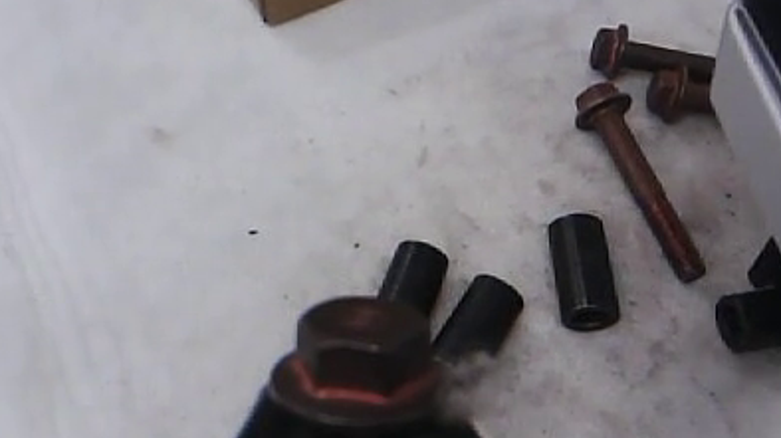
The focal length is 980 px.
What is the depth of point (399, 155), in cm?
34.5
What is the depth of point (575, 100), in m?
0.346
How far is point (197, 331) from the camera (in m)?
0.309
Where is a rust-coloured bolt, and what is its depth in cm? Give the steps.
Location: (601, 106)
Opposite edges: (589, 89), (705, 264)
Size in the image = √((705 - 589)² + (264 - 89)²) = 210 px
Physical size ≈ 7.0 cm
Depth = focal length × physical size / size in the image = 980 × 7.0 / 210 = 32.7 cm
